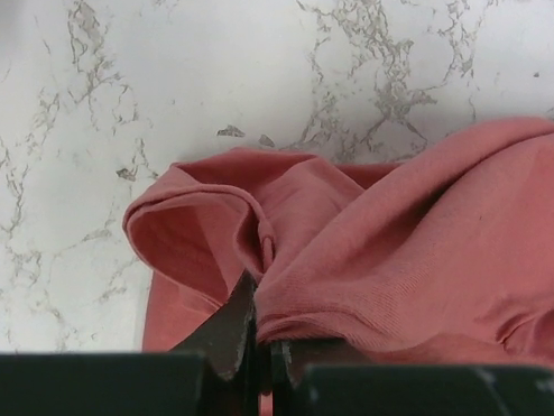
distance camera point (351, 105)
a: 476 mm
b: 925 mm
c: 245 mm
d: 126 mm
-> c
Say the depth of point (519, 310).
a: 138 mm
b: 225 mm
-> b
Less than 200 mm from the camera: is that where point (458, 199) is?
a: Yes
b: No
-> a
